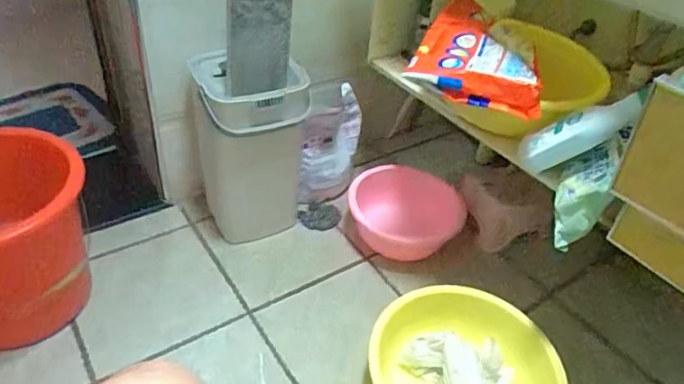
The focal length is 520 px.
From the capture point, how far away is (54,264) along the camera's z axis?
0.874 meters

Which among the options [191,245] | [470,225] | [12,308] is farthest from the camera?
[470,225]

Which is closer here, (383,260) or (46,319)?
(46,319)

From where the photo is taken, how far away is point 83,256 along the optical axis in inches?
37.91

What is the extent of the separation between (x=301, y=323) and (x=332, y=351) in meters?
0.091

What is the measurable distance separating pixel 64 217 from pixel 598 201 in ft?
2.742

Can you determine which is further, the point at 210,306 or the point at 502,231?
the point at 502,231

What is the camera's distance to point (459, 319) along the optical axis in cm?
96.8

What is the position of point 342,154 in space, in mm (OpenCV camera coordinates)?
(1, -91, 1262)

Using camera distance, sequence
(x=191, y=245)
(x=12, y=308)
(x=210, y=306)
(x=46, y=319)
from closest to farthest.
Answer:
(x=12, y=308) → (x=46, y=319) → (x=210, y=306) → (x=191, y=245)

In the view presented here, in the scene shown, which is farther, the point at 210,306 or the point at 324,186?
the point at 324,186

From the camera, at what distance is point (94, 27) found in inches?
54.93

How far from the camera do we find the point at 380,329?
968 mm

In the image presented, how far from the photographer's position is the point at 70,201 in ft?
2.945

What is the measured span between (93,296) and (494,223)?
0.909 metres

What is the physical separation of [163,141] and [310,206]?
15.05 inches

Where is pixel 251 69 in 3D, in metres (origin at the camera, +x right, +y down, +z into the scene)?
(-0.179, -0.241, 1.025)

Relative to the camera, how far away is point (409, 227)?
4.262ft

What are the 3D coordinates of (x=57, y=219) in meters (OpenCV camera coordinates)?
(-0.469, 0.045, 0.856)

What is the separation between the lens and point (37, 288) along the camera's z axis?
33.40 inches

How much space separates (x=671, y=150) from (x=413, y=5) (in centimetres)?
66.9

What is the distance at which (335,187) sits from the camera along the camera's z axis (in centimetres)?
129.4

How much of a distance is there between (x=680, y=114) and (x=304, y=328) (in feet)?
2.429
